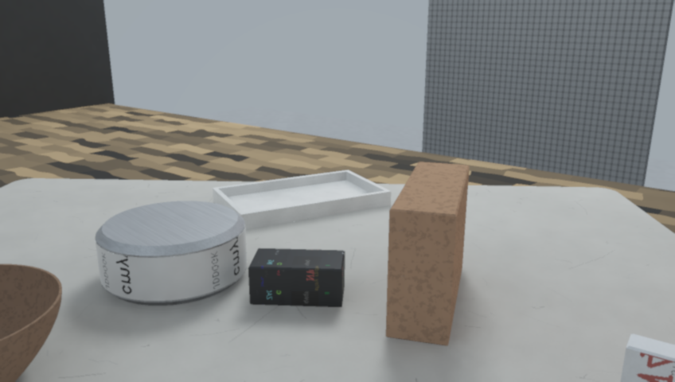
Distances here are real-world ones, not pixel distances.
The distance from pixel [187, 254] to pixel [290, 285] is 2.2 inches.
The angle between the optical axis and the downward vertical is 73 degrees.
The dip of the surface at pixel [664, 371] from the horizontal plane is 90 degrees.
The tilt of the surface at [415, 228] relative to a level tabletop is 90 degrees.
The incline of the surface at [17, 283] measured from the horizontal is 68 degrees.
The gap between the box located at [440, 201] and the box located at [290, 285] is 1.1 inches.
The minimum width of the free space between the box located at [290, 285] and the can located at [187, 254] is 0.4 inches.
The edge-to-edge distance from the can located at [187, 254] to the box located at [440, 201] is 3.7 inches.
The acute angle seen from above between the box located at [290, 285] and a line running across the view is 4 degrees.
